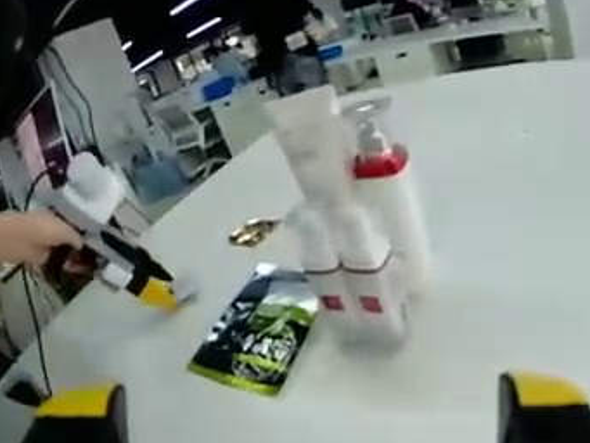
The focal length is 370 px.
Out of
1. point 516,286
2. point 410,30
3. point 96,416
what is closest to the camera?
point 96,416

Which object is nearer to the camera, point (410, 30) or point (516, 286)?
point (516, 286)

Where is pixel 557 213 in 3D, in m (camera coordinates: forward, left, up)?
(0.301, -0.269, 0.008)

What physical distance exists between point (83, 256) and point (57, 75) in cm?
470.5

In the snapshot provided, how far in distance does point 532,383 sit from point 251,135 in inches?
121.24

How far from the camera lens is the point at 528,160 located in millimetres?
409

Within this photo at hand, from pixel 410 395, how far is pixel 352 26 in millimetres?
5275

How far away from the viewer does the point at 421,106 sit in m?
0.777

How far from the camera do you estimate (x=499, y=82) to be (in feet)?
2.481

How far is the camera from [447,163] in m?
0.485

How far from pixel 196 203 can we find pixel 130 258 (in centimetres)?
37.4

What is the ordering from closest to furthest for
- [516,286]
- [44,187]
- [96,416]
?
[96,416], [516,286], [44,187]

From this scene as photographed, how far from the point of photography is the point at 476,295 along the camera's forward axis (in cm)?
26.7

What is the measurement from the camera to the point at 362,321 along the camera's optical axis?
251mm

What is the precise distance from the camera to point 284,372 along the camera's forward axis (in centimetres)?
27.6

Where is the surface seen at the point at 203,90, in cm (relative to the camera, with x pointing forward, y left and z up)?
(320.9, 87.5, 123.3)

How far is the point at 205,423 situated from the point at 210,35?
17.232ft

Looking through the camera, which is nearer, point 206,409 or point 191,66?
point 206,409

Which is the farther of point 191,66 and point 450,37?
point 191,66

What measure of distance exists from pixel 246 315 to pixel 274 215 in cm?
22.0

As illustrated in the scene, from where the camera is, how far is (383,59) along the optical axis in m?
2.190

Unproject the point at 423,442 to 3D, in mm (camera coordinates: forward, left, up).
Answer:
(183, -77, -136)

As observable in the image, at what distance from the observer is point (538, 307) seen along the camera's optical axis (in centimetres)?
22.6
